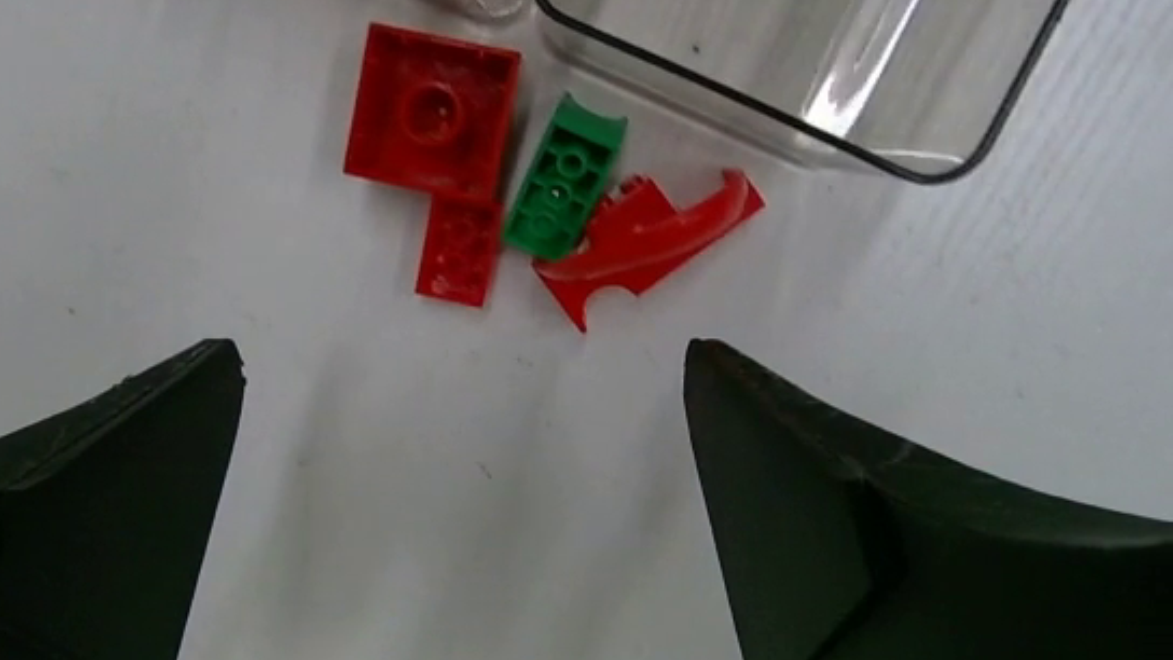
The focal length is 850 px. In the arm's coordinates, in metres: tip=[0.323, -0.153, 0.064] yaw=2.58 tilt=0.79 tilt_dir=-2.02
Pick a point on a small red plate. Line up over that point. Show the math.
Small red plate: at (460, 255)
Where the gripper would land: (490, 313)
Gap right in the image ≈ -0.005 m
Gap up in the image ≈ 0.014 m
Image right, in the arm's axes = (cos(yaw), sin(yaw)) = (cos(2.58), sin(2.58)) = (-0.846, 0.533)
Image up, in the arm's axes = (-sin(yaw), cos(yaw)) = (-0.533, -0.846)
Move = gap right × image right + gap up × image up = -0.005 × (-0.846, 0.533) + 0.014 × (-0.533, -0.846) = (-0.003, -0.015) m
Goal = tip + move = (0.323, -0.153) + (-0.003, -0.015) = (0.320, -0.168) m
Length of the move = √((-0.003)² + (-0.015)²) = 0.015 m
Lined up before the move (within 0.02 m)? 0.015 < 0.02, so yes
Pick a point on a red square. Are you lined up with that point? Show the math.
Red square: at (432, 113)
Where the gripper would land: (490, 313)
Gap right in the image ≈ -0.009 m
Gap up in the image ≈ 0.045 m
Image right, in the arm's axes = (cos(yaw), sin(yaw)) = (cos(2.58), sin(2.58)) = (-0.846, 0.533)
Image up, in the arm's axes = (-sin(yaw), cos(yaw)) = (-0.533, -0.846)
Move = gap right × image right + gap up × image up = -0.009 × (-0.846, 0.533) + 0.045 × (-0.533, -0.846) = (-0.016, -0.043) m
Goal = tip + move = (0.323, -0.153) + (-0.016, -0.043) = (0.307, -0.196) m
Length of the move = √((-0.016)² + (-0.043)²) = 0.046 m
Lined up (within 0.02 m)? 0.046 ≥ 0.02, so no
